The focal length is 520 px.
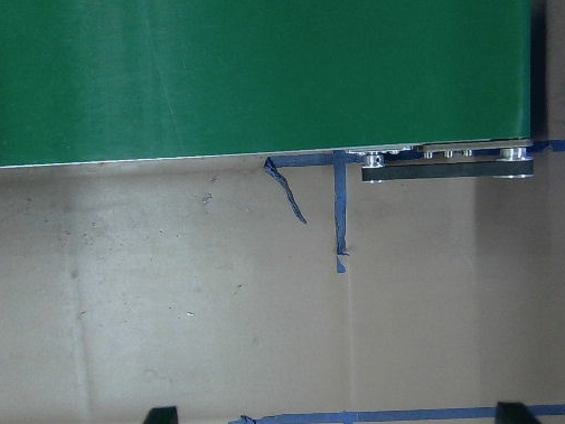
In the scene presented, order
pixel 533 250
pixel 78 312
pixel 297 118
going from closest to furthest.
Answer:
pixel 297 118
pixel 533 250
pixel 78 312

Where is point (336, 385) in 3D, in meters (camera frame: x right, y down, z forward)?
(0.050, 0.161, 0.476)

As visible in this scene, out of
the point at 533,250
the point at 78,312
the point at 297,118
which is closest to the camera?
the point at 297,118

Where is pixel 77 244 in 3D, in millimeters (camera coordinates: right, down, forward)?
(-185, 30, 476)

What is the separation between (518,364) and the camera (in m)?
0.464

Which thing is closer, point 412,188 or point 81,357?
point 412,188

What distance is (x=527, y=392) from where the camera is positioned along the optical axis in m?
0.466

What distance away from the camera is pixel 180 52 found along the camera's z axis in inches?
15.12

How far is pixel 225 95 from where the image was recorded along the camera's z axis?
385 mm

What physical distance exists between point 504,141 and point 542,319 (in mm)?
186

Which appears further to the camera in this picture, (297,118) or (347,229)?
(347,229)

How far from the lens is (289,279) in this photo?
468 mm

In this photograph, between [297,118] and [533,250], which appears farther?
[533,250]

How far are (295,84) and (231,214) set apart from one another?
0.452 feet

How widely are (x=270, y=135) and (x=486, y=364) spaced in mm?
287

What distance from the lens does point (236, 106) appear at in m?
0.385

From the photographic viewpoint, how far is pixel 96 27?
0.386m

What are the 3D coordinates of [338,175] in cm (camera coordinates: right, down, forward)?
(4.9, -3.2, 45.5)

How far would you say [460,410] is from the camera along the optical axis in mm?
471

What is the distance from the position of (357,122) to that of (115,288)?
266 millimetres

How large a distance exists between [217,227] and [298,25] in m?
0.186

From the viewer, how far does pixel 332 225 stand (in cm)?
46.0

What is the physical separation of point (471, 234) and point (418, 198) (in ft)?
0.185
